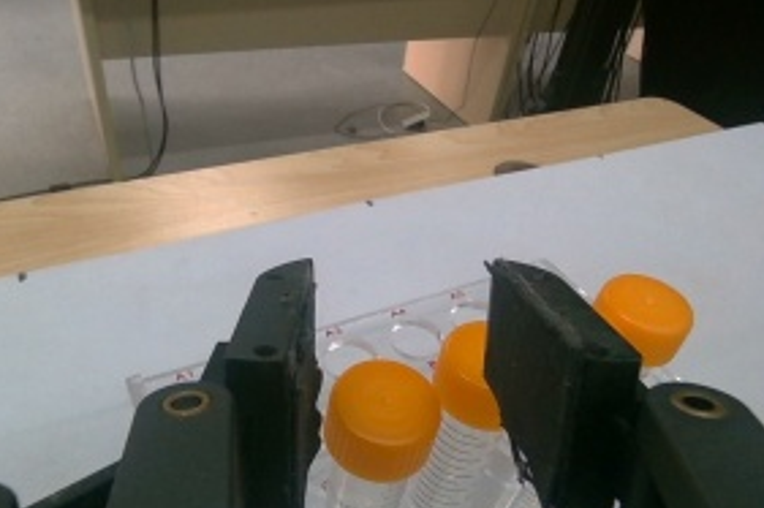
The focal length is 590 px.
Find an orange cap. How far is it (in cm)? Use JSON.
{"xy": [379, 430], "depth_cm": 10.2}
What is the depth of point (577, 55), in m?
1.366
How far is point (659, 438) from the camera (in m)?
0.066
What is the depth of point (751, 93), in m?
1.104
